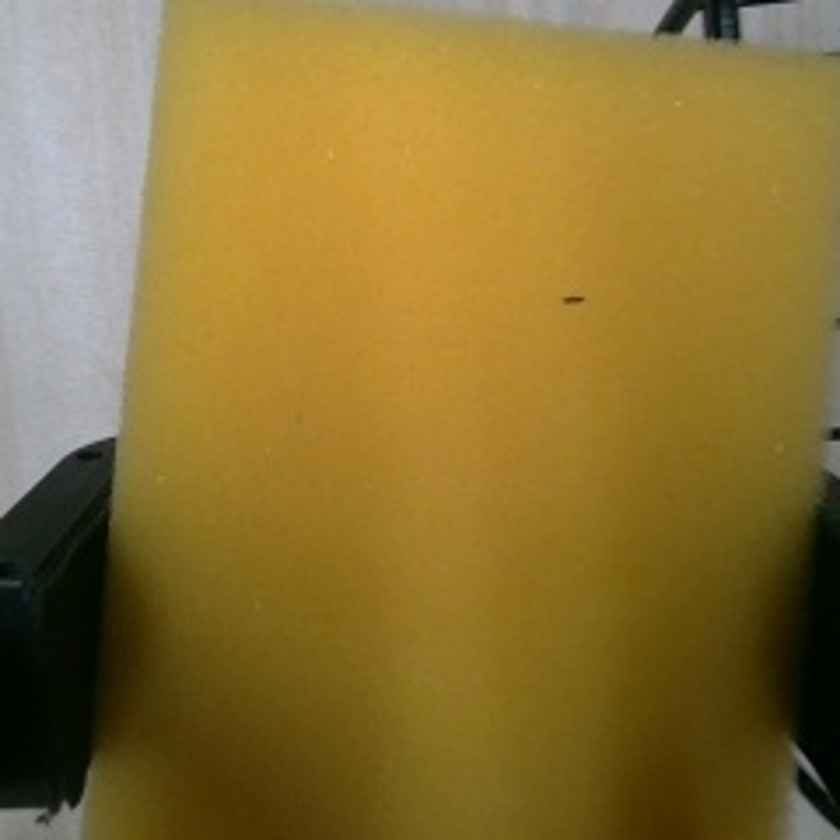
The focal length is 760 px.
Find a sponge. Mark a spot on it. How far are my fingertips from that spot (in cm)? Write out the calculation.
Where the fingertips would meet: at (412, 463), depth ~ 11.2 cm
Sponge: at (470, 435), depth ~ 6.2 cm
Forward = object depth - fingertip depth = 6.2 - 11.2 = -5.0 cm
Right of the fingertips ~ 0.1 cm
Down from the fingertips ~ -0.5 cm
Straight-line distance = sqrt(forward**2 + right**2 + down**2) = sqrt((-5.0)**2 + 0.1**2 + (-0.5)**2) = 5.0 cm
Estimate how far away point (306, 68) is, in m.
0.063
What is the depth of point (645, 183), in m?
0.062
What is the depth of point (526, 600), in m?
0.062
